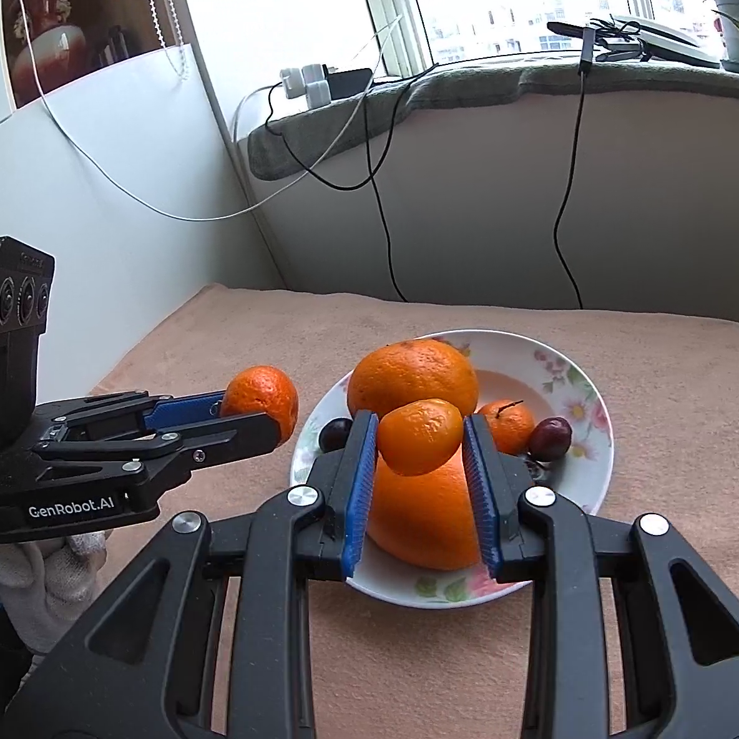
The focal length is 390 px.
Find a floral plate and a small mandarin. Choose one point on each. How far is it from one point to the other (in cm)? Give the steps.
Floral plate: pixel (592, 388), depth ≈ 19.6 cm
Small mandarin: pixel (420, 436), depth ≈ 11.2 cm
Gap across the image ≈ 9.7 cm
Depth gap = 19.6 - 11.2 = 8.4 cm
Straight-line distance = sqrt(gap across the image^2 + depth gap^2) = sqrt(9.7^2 + 8.4^2) = 12.8 cm
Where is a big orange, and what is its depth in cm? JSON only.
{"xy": [423, 522], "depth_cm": 13.7}
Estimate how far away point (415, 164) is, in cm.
41.9
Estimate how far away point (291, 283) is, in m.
0.67
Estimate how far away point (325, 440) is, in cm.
20.8
